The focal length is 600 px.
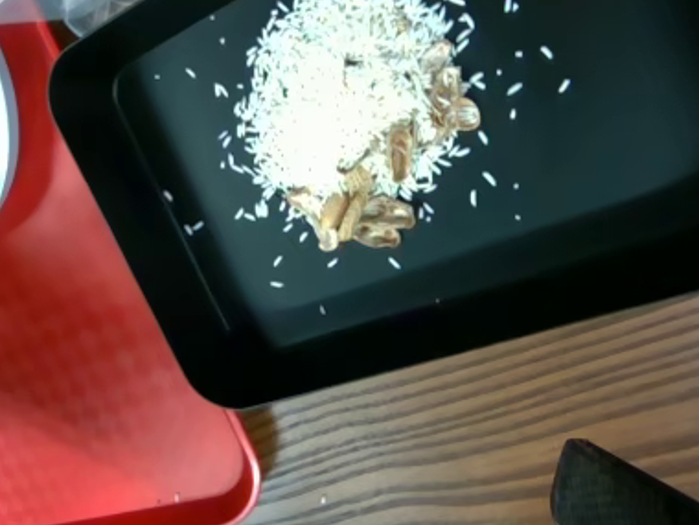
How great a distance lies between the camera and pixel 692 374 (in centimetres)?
28.7

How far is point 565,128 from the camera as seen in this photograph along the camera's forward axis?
0.26m

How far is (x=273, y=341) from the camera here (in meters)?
0.32

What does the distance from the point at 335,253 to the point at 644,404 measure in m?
0.16

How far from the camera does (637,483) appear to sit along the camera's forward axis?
8.2cm

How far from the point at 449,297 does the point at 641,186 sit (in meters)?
0.09

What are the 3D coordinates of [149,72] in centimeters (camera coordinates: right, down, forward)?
(-9.8, -9.3, 28.0)

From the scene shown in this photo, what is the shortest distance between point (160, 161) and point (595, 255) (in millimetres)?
208

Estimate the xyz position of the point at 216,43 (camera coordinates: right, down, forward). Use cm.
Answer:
(-6.2, -10.2, 26.9)

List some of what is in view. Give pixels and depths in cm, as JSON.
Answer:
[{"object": "red serving tray", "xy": [52, 376], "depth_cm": 35.7}]

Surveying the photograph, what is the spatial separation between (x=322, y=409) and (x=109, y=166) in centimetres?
17.1

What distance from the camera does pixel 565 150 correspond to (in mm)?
261

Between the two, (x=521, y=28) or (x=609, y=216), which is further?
(x=609, y=216)

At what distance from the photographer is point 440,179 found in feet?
0.90

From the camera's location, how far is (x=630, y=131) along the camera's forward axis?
0.837 feet

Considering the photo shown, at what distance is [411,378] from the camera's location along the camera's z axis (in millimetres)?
314

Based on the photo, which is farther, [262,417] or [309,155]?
[262,417]

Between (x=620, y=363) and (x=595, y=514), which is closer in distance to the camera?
(x=595, y=514)
